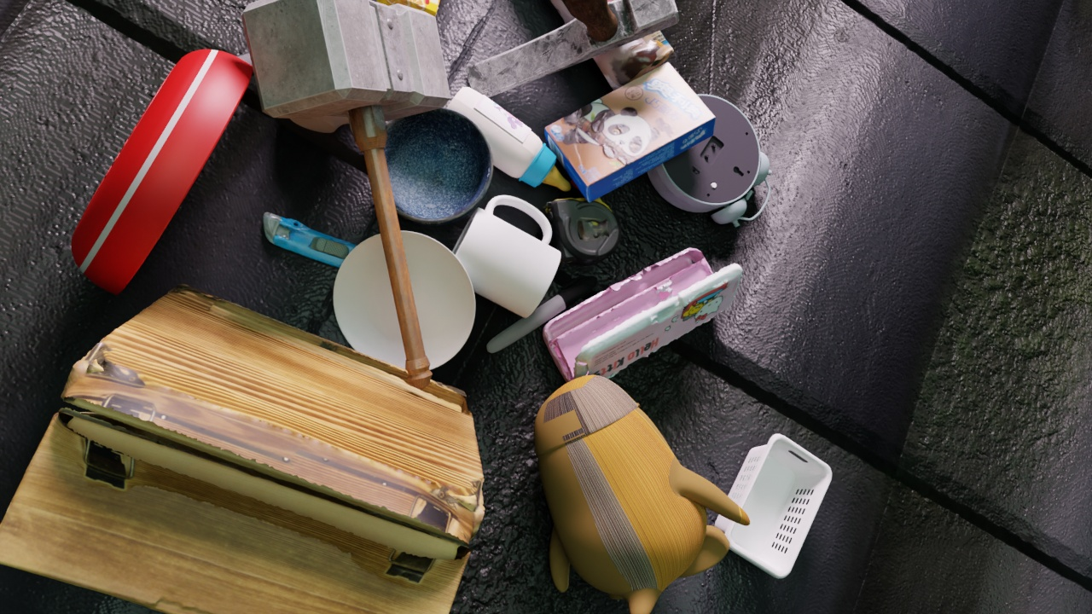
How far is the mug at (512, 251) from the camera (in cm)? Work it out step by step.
Edges: (533, 205), (485, 298)
Actual size ≈ 10.2 cm
Size in the image = √((533 - 485)² + (298 - 205)²) = 105 px
Focal length ≈ 780 px
Distance = focal length × actual size / size in the image = 780 × 10.2 / 105 = 75.8 cm
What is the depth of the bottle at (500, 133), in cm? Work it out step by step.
Edges: (461, 87), (565, 191)
Actual size ≈ 14.8 cm
Size in the image = √((565 - 461)² + (191 - 87)²) = 147 px
Distance = focal length × actual size / size in the image = 780 × 14.8 / 147 = 78.5 cm
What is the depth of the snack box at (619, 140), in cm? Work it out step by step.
Edges: (563, 167), (698, 95)
Actual size ≈ 15.6 cm
Size in the image = √((698 - 563)² + (167 - 95)²) = 153 px
Distance = focal length × actual size / size in the image = 780 × 15.6 / 153 = 79.5 cm
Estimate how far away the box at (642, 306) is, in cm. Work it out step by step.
Edges: (556, 365), (740, 264)
Actual size ≈ 20.9 cm
Size in the image = √((740 - 556)² + (365 - 264)²) = 210 px
Distance = focal length × actual size / size in the image = 780 × 20.9 / 210 = 77.6 cm
